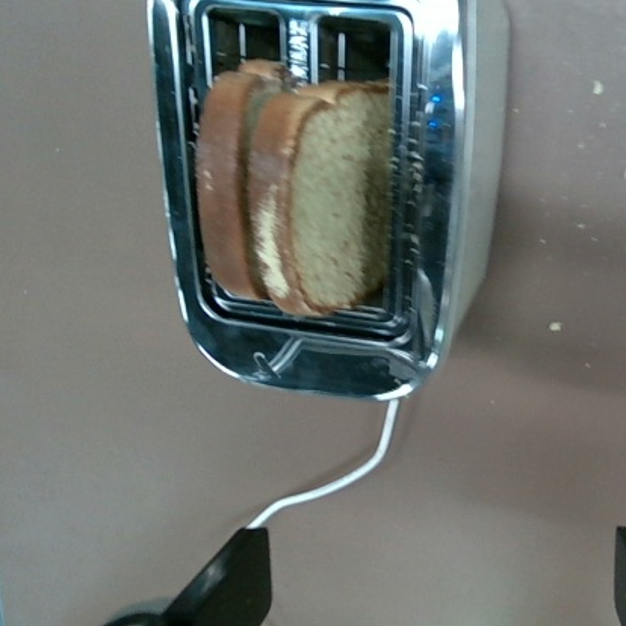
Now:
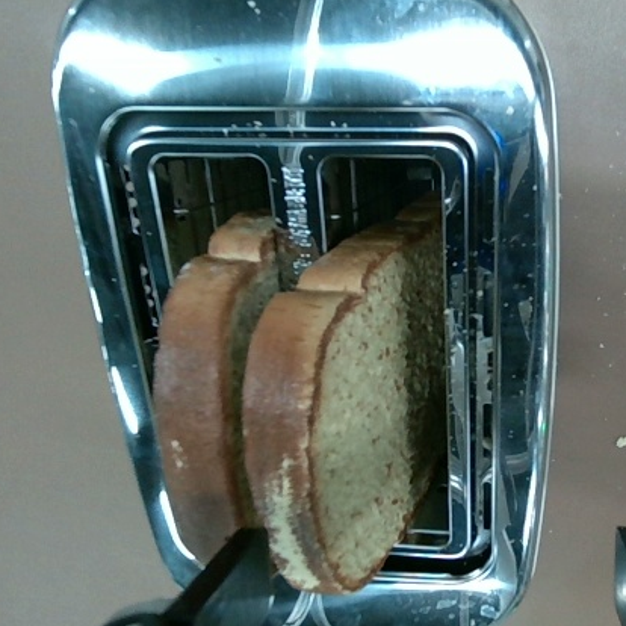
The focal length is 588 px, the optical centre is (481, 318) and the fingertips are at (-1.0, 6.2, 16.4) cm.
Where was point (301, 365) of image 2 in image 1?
[288, 127]
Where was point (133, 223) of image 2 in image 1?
[189, 55]
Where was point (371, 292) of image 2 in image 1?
[341, 107]
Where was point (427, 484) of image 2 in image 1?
[376, 284]
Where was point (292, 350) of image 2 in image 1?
[283, 118]
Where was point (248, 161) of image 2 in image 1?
[270, 21]
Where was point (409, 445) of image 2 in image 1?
[363, 241]
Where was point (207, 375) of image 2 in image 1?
[230, 128]
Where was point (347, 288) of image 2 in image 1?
[324, 97]
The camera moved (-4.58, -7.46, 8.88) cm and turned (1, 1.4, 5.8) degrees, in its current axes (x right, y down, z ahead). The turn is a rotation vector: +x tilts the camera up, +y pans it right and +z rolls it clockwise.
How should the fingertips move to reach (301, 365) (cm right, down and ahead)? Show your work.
Same point in image 1: (288, 127)
Lens distortion: small
Without the rotation = (288, 127) rotated by (-1, -1.4, -5.8) degrees = (255, 158)
Disparity in y = 158 - 365 = -207 px
Pixels from centre = 158 - 318 = -160 px
Depth = (focal length × move down - pixels from centre × move ahead) / disparity = (588 × (-7.46) - (-160) × 8.88) / (-207) = (-4386.48 - (-1420.8)) / (-207) = -2965.68 / (-207) = 14.3 cm
Right of the camera = (x - centre x) × depth / focal length = (301 - 481) × 14.3 / 588 = -4.4 cm
Down from the camera = (y - centre y) × depth / focal length = (365 - 318) × 14.3 / 588 = 1.1 cm
From the fingertips = (right, down, depth) - fingertips = (-4.4, 1.1, 14.3) - (-1.0, 6.2, 16.4) = (-3.4, -5.1, -2.1) cm
Would the fingertips close on that exact spot? no
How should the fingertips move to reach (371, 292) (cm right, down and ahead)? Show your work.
Same point in image 1: (341, 107)
Lens distortion: small
Without the rotation = (341, 107) rotated by (-1, -1.4, -5.8) degrees = (306, 133)
Disparity in y = 133 - 292 = -159 px
Pixels from centre = 133 - 318 = -185 px
Depth = (focal length × move down - pixels from centre × move ahead) / disparity = (588 × (-7.46) - (-185) × 8.88) / (-159) = (-4386.48 - (-1642.8)) / (-159) = -2743.68 / (-159) = 17.3 cm
Right of the camera = (x - centre x) × depth / focal length = (371 - 481) × 17.3 / 588 = -3.2 cm
Down from the camera = (y - centre y) × depth / focal length = (292 - 318) × 17.3 / 588 = -0.8 cm
From the fingertips = (right, down, depth) - fingertips = (-3.2, -0.8, 17.3) - (-1.0, 6.2, 16.4) = (-2.2, -7.0, 0.9) cm
Would the fingertips close on that exact spot? no
